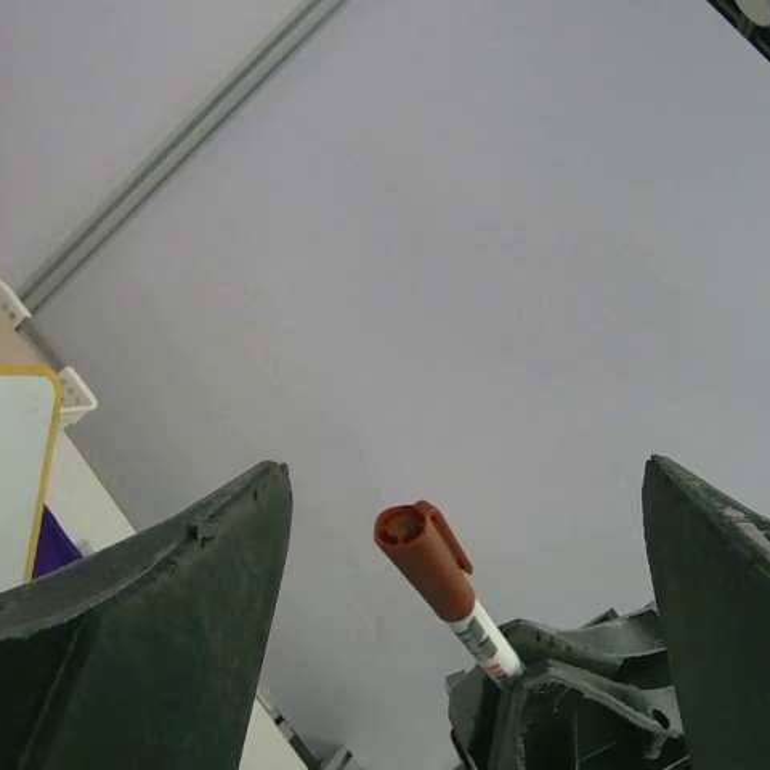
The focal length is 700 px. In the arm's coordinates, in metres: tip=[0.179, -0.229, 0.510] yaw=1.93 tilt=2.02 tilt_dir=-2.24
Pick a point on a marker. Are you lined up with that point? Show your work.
Marker: pixel (413, 533)
Where the gripper would land if lowered vertically: (423, 509)
Error right in the picture ≈ 0.001 m
Error up in the picture ≈ -0.004 m
Picture right, in the arm's axes = (cos(yaw), sin(yaw)) = (cos(1.93), sin(1.93)) = (-0.352, 0.936)
Picture up, in the arm's axes = (-sin(yaw), cos(yaw)) = (-0.936, -0.352)
Move = error right × picture right + error up × picture up = 0.001 × (-0.352, 0.936) + (-0.004) × (-0.936, -0.352) = (0.003, 0.002) m
Goal = tip + move = (0.179, -0.229) + (0.003, 0.002) = (0.182, -0.227) m
Length of the move = √(0.003² + 0.002²) = 0.004 m
Lined up (within 0.02 m)? 0.004 < 0.02, so yes
